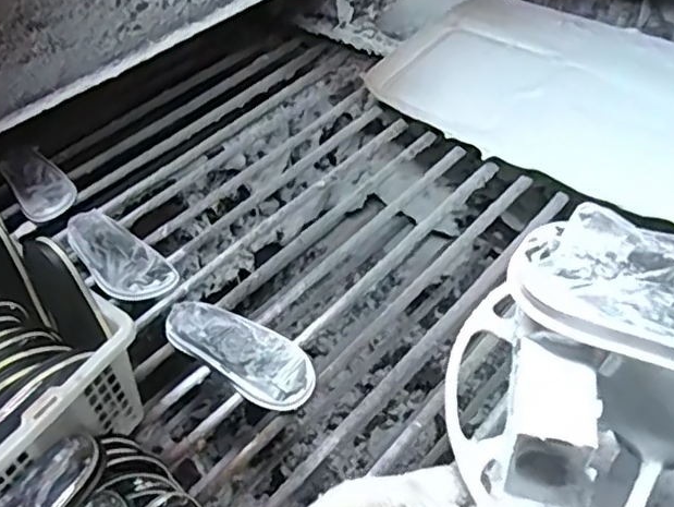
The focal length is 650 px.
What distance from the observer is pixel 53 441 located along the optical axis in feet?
2.01

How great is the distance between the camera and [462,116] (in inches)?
45.92

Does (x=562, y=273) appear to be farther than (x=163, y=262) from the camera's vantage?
No

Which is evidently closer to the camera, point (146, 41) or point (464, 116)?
point (146, 41)

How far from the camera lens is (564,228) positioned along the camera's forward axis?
1.255ft

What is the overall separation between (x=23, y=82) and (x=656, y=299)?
899 mm

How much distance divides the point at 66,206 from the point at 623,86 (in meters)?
0.98

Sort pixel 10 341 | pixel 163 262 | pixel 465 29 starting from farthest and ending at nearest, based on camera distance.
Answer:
pixel 465 29 → pixel 163 262 → pixel 10 341

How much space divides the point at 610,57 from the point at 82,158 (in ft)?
3.26

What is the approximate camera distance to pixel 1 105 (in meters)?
0.93

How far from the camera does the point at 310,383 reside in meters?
0.80

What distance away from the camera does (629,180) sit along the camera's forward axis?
102.9cm

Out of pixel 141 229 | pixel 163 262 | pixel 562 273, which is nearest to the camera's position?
pixel 562 273

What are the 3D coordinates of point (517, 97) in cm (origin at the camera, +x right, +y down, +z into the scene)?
(31.9, -27.6, 117.2)

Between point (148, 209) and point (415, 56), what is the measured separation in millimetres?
597

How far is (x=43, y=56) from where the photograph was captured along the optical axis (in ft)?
3.07

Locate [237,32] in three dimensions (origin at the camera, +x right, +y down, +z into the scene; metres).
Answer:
(-0.221, -0.494, 1.435)

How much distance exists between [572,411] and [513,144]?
2.620ft

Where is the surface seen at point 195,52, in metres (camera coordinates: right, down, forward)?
(-0.312, -0.442, 1.413)

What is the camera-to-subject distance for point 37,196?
43.11 inches

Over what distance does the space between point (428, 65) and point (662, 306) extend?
3.214ft

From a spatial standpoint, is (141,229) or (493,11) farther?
(493,11)

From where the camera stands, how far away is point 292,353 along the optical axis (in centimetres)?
83.9
